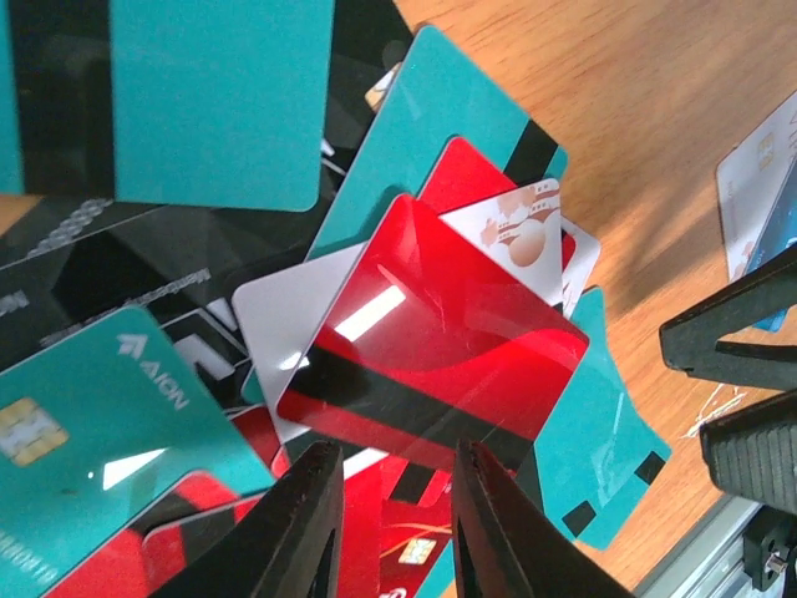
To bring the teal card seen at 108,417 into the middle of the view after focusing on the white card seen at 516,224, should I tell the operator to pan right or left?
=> left
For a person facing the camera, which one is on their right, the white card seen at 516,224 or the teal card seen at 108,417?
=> the teal card
